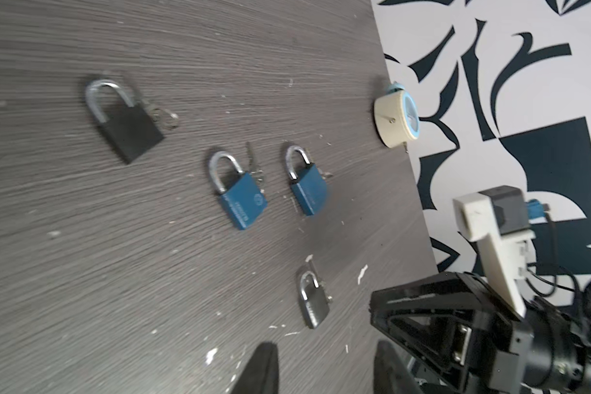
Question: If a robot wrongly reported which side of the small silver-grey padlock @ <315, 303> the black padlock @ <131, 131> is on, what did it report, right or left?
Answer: right

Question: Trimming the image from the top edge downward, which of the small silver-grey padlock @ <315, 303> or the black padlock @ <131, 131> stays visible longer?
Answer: the small silver-grey padlock

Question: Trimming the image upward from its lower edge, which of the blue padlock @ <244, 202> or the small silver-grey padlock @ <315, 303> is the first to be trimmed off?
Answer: the small silver-grey padlock

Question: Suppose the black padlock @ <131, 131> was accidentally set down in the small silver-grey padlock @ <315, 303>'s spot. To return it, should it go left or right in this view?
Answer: left

